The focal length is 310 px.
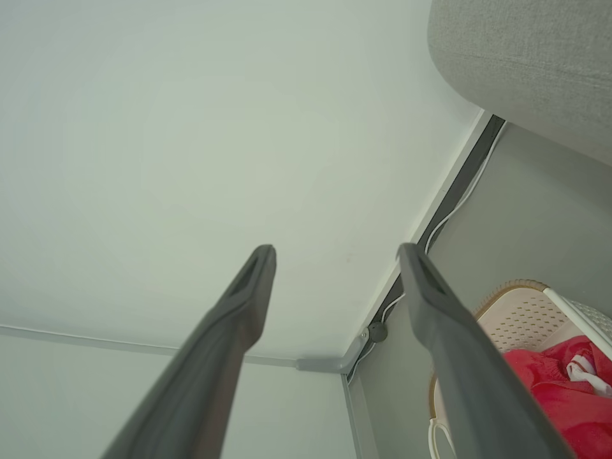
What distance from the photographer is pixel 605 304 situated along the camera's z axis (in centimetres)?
37.8

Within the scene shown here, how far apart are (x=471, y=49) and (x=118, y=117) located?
0.551m

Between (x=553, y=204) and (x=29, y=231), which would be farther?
(x=29, y=231)

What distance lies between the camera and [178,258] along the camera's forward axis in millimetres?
738

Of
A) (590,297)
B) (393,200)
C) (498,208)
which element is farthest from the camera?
(393,200)

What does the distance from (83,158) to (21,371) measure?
0.516 meters

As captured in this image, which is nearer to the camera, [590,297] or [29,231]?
[590,297]

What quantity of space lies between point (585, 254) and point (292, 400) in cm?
74.5

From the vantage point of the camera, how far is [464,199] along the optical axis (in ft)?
2.215

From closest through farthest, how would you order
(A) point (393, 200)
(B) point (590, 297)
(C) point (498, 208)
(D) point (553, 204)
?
(B) point (590, 297)
(D) point (553, 204)
(C) point (498, 208)
(A) point (393, 200)

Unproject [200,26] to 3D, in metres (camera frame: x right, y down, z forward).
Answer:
(-0.164, -0.317, 0.494)

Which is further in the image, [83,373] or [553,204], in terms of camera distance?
[83,373]

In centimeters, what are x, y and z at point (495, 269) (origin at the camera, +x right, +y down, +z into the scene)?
(35.4, 7.6, 56.5)

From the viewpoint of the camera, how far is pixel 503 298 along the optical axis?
396mm

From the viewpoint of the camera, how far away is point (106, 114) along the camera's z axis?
21.70 inches

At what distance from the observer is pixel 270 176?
2.134 feet

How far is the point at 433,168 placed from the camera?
0.667 metres

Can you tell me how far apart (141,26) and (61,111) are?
0.667 feet

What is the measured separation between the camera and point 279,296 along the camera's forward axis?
0.824 m

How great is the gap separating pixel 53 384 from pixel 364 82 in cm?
92.0

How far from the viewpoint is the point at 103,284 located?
2.443ft

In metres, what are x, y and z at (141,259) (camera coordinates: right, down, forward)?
(-0.365, 0.068, 0.725)

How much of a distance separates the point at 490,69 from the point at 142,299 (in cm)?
82.5
